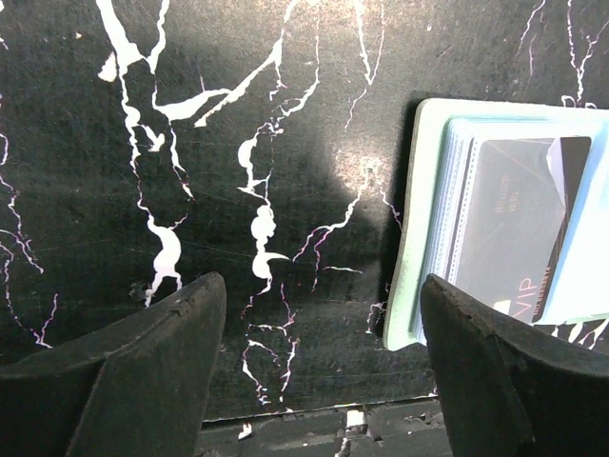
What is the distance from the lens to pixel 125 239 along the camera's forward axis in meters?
0.138

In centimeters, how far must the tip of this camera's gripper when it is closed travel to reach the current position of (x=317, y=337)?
3.6

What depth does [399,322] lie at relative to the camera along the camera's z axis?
0.169m

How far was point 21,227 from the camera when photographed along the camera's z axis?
130 millimetres

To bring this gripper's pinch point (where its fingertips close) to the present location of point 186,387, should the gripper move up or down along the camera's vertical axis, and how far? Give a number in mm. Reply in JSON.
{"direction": "down", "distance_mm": 23}

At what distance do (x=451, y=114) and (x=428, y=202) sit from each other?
3.2cm

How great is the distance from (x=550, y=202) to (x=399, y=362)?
9.6 centimetres

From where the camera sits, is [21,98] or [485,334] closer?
[485,334]

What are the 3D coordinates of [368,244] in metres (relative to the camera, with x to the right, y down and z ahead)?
(0.026, 0.006, 0.161)

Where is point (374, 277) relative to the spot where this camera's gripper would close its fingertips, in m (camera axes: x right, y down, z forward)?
(0.023, 0.001, 0.019)

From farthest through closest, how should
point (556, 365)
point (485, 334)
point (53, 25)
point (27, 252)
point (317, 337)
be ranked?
point (317, 337) → point (27, 252) → point (53, 25) → point (485, 334) → point (556, 365)

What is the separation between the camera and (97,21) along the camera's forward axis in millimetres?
114

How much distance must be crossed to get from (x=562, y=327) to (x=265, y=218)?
17.2 cm

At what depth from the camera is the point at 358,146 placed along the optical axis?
0.145 m

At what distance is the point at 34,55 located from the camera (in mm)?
114

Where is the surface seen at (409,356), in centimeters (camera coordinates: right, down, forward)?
(5.0, 6.0, 19.0)

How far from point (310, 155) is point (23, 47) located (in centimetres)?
8.5

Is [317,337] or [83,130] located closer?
[83,130]

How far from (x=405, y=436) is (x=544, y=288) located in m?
0.107

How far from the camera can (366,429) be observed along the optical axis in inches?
8.10

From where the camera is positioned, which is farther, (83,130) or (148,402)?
(83,130)

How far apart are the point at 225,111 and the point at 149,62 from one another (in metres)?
0.025

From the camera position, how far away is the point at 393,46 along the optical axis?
0.134 metres

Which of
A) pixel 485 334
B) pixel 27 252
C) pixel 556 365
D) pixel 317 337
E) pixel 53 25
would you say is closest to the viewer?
pixel 556 365

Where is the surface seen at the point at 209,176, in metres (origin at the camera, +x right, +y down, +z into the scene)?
(-0.031, -0.017, 0.137)

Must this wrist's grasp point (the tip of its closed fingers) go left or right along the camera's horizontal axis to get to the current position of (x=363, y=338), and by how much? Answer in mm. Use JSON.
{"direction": "right", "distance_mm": 20}

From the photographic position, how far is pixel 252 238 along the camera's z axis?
0.149m
